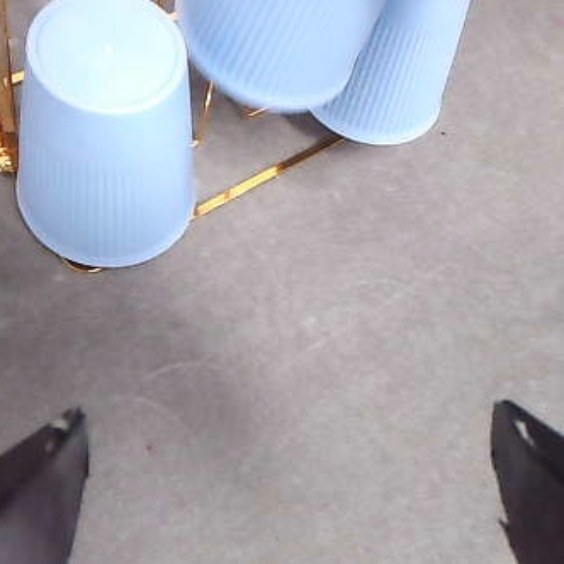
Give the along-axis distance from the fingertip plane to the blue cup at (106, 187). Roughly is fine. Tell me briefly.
Approximately 19 cm.

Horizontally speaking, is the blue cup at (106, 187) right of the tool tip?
no

